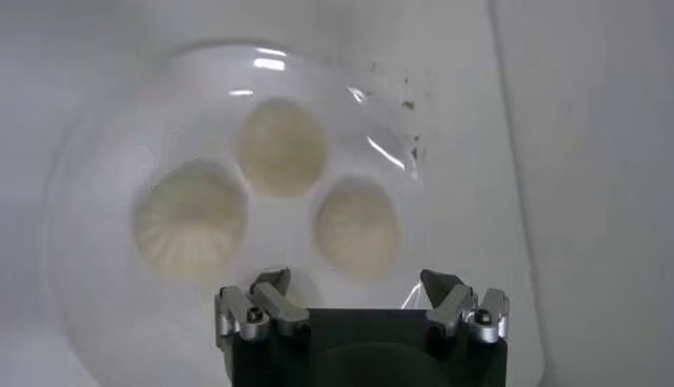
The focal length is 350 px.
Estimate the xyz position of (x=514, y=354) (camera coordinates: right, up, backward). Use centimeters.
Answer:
(19.8, -18.2, -39.0)

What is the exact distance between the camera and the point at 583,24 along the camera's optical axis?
1.145 ft

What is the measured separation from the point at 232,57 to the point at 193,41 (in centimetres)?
3.5

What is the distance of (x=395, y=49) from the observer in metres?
0.363

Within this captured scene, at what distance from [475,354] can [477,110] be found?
1.045ft

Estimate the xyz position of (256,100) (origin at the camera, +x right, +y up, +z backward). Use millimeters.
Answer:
(-74, 83, -303)

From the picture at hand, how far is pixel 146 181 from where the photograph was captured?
0.272m

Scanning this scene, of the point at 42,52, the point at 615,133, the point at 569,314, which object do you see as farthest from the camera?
the point at 569,314

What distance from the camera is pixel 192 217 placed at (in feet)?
0.930

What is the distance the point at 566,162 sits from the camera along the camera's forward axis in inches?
14.73

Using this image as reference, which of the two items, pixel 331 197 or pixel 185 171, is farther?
pixel 331 197

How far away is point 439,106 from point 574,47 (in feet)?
0.493

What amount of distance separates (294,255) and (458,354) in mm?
193

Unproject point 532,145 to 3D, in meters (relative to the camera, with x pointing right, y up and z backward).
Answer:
(0.230, 0.059, -0.412)

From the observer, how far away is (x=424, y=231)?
0.350 meters

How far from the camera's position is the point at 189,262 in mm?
280

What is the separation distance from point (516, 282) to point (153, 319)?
37.4 centimetres

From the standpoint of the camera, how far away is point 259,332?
0.460 ft

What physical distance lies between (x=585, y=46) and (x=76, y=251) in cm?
49.3

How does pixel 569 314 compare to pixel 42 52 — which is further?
pixel 569 314

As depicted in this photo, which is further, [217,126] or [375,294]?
[375,294]

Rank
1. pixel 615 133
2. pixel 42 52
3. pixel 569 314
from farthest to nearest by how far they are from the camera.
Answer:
pixel 569 314
pixel 615 133
pixel 42 52

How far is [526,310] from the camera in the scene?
1.311 ft
